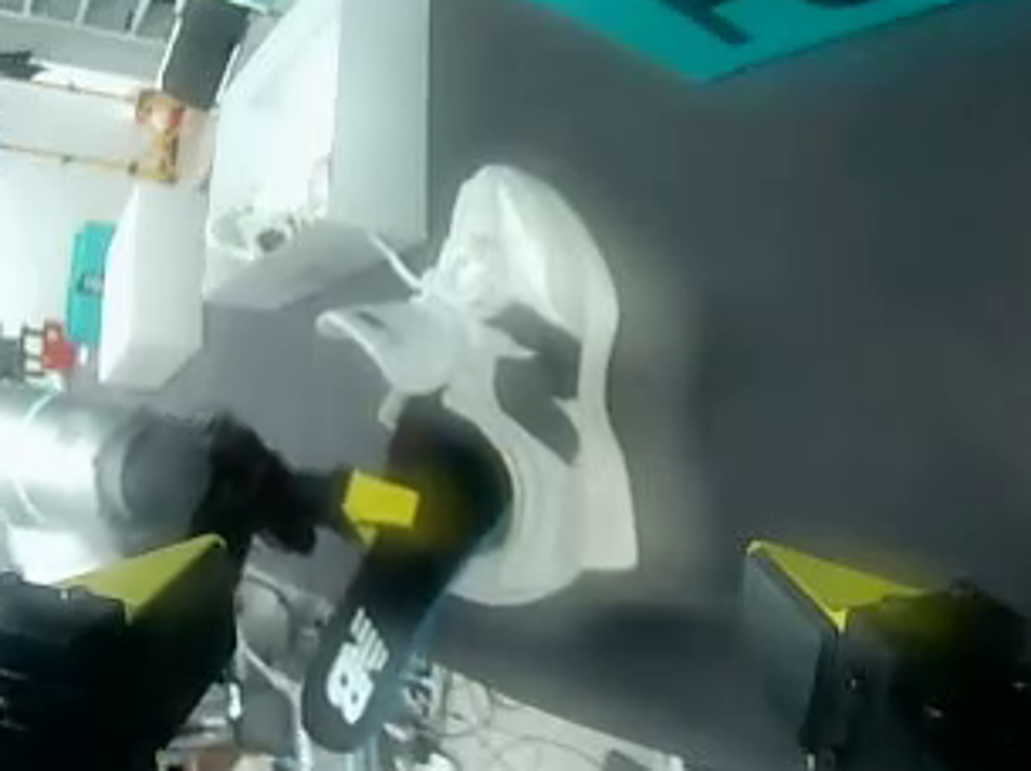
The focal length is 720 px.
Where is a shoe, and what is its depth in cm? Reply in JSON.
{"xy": [505, 322], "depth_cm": 42.5}
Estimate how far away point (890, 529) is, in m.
0.288
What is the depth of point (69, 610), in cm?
6.8
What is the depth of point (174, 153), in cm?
438.2
